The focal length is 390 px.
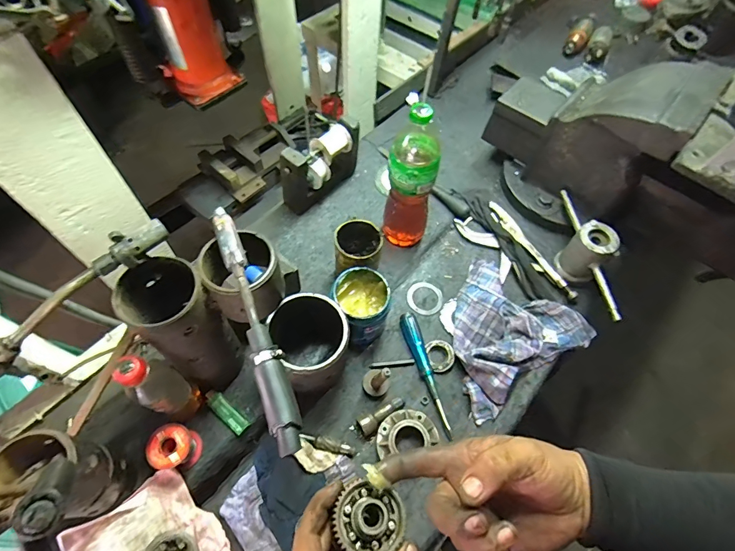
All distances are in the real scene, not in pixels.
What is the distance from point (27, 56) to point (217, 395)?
1.574ft

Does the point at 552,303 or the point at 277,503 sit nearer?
the point at 277,503

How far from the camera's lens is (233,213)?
0.992m

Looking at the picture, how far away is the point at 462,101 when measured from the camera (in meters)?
0.997

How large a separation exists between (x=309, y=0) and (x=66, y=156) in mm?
1043

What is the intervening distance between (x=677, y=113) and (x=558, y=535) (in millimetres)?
584

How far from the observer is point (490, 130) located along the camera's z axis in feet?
2.649

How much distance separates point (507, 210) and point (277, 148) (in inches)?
22.95

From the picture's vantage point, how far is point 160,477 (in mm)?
531

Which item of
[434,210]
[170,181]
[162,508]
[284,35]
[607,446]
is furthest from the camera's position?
[170,181]

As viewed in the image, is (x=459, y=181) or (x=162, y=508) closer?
(x=162, y=508)

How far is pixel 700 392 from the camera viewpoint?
1388mm

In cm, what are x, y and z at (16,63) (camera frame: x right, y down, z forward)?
(-39.7, -24.0, 44.6)

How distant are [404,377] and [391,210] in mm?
282

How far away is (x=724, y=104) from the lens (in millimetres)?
573

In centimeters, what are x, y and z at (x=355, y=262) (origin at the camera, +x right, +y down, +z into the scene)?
(-1.8, -2.0, 61.1)

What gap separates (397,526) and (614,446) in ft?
4.532

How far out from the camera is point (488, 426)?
598 mm

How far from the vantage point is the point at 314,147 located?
70.3cm

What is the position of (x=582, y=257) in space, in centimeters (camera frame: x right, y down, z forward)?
(36.0, -3.0, 66.2)

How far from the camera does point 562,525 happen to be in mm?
316

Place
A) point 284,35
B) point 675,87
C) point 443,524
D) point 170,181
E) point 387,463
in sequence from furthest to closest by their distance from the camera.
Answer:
1. point 170,181
2. point 284,35
3. point 675,87
4. point 387,463
5. point 443,524

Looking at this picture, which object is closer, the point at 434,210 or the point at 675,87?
the point at 675,87
